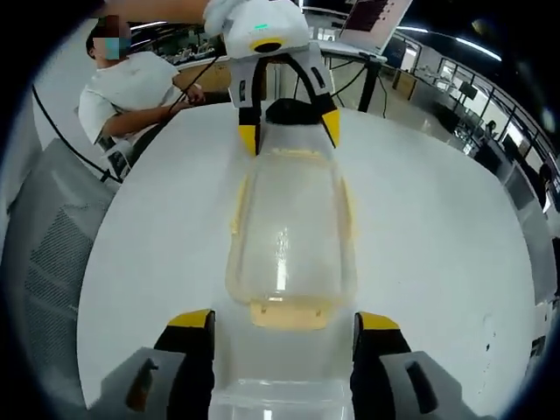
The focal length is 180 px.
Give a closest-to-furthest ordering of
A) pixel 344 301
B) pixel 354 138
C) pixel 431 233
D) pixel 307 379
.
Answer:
pixel 307 379 < pixel 344 301 < pixel 431 233 < pixel 354 138

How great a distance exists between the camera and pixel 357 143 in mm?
266

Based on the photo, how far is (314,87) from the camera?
0.509 feet

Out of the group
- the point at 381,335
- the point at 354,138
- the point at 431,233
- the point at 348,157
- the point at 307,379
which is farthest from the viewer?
the point at 354,138

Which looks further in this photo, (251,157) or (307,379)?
(251,157)

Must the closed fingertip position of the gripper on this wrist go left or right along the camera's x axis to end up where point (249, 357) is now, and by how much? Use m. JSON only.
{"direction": "left", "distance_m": 0.036}

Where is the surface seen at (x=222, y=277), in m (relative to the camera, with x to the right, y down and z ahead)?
(-0.052, 0.048, 0.154)

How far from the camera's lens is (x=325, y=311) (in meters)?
0.139

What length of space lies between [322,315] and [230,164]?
0.204m

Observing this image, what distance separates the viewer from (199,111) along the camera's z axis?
327 millimetres

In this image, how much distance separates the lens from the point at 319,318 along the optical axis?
5.33 inches

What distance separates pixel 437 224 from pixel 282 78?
1.617m

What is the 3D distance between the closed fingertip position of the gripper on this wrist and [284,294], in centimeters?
2.2

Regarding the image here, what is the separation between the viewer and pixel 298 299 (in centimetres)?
14.4

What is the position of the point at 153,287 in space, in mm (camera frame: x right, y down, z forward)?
(-126, 63, 143)

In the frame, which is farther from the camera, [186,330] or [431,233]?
[431,233]

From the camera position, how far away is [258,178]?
0.214 m

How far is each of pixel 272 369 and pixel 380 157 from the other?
1.019ft

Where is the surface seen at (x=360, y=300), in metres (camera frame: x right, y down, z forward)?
(0.072, 0.069, 0.145)

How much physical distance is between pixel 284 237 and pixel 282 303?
6.2 centimetres

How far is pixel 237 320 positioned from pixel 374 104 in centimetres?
328.5

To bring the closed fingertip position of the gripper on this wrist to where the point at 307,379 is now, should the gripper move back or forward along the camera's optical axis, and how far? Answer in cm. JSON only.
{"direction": "back", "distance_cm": 1.9}

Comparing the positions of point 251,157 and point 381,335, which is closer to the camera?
point 381,335

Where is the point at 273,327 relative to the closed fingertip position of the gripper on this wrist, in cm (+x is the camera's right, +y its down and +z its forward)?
(-1.7, 2.9, 0.6)

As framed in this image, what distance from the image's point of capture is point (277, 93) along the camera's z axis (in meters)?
1.342

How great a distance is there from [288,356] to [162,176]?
26.7 centimetres

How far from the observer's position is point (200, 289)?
147mm
